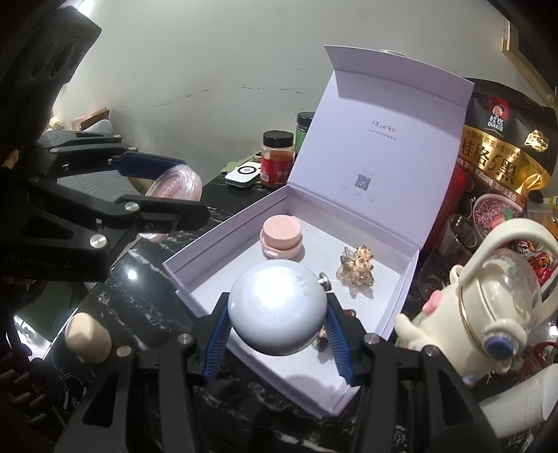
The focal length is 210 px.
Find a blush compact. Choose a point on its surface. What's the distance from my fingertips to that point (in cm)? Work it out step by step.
Where the fingertips would meet: pixel (278, 300), depth ≈ 12.9 cm
Blush compact: pixel (281, 231), depth ≈ 27.4 cm
Ahead = object depth − fingertip depth = 27.4 − 12.9 = 14.5 cm
Right of the fingertips ≈ 0.5 cm
Down from the fingertips ≈ -4.8 cm
Straight-line distance = √(ahead² + right² + down²) = √(14.5² + 0.5² + (-4.8)²) = 15.3 cm
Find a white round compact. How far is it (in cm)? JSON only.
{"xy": [278, 302], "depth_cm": 9.3}
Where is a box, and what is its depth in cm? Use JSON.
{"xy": [370, 173], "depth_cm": 26.0}
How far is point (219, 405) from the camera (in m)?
0.158
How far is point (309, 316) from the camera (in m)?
0.090
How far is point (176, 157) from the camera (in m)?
0.687
